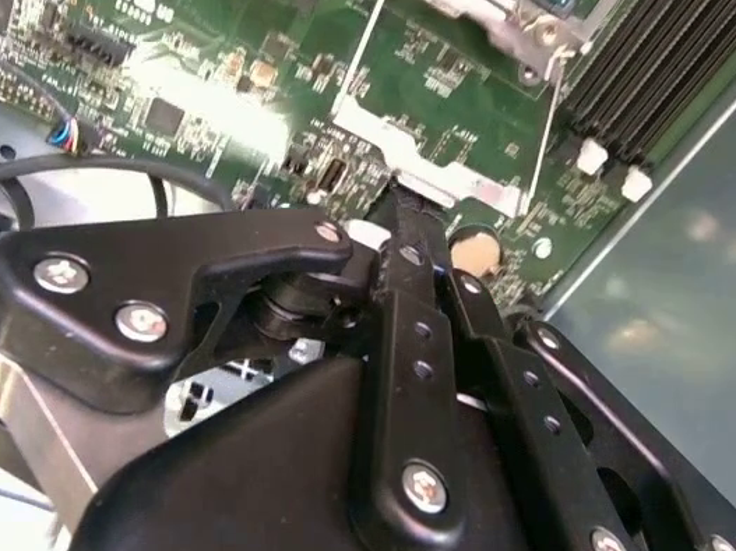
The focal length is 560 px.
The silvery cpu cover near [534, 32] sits 0.169 m from the camera.
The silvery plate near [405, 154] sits 0.194 m from the camera.
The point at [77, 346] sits 0.064 m from the camera.
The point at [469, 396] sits 0.102 m from the camera.
